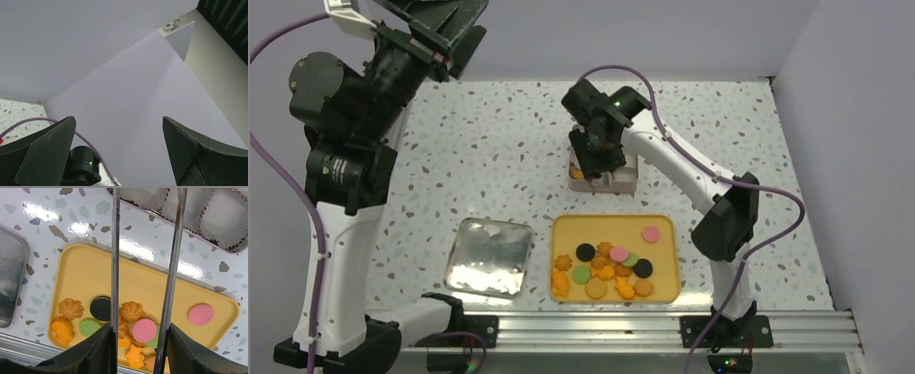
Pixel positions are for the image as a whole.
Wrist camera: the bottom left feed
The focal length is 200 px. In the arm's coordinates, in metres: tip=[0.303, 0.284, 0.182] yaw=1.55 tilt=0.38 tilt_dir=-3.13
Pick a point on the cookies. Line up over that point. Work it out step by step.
Cookies: pixel (143, 330)
Where the gripper would land: (142, 261)
Error right in the image ≈ 0.003 m
Error up in the image ≈ -0.119 m
Image right, in the arm's axes = (cos(yaw), sin(yaw)) = (cos(1.55), sin(1.55)) = (0.021, 1.000)
Image up, in the arm's axes = (-sin(yaw), cos(yaw)) = (-1.000, 0.021)
Move = error right * image right + error up * image up = 0.003 * (0.021, 1.000) + (-0.119) * (-1.000, 0.021) = (0.119, 0.001) m
Goal = tip + move = (0.303, 0.284) + (0.119, 0.001) = (0.422, 0.285) m
Length of the move = sqrt(0.119^2 + 0.001^2) = 0.119 m
Lined up to begin with (within 0.02 m)? 0.119 >= 0.02, so no
